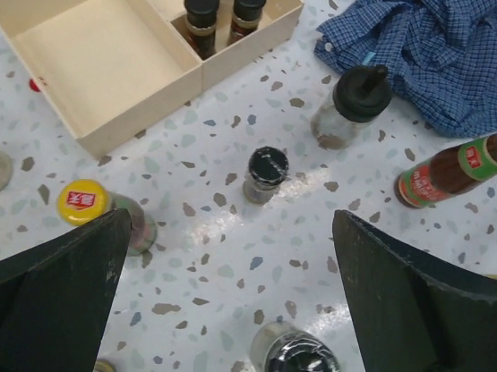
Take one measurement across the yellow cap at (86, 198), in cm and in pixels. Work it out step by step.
Physical size ≈ 3.2 cm
Opposite edges: (59, 213), (104, 189)
Size in the image = √((104 − 59)² + (213 − 189)²) = 51 px
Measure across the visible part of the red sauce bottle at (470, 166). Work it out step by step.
Physical size ≈ 4.3 cm
Opposite edges: (460, 146), (480, 184)
Size in the image = √((480 − 460)² + (184 − 146)²) = 43 px
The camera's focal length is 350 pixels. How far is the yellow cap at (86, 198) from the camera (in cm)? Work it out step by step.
Depth = focal length × physical size / size in the image = 350 × 3.2 / 51 = 22.0 cm
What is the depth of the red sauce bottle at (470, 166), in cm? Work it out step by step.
Depth = focal length × physical size / size in the image = 350 × 4.3 / 43 = 35.0 cm
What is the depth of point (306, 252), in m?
0.432
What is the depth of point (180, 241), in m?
0.418
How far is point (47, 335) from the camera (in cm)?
8.6
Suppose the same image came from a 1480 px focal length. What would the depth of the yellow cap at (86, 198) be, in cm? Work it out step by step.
Depth = focal length × physical size / size in the image = 1480 × 3.2 / 51 = 92.9 cm
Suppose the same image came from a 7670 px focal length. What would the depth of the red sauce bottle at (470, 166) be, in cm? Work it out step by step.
Depth = focal length × physical size / size in the image = 7670 × 4.3 / 43 = 767.0 cm
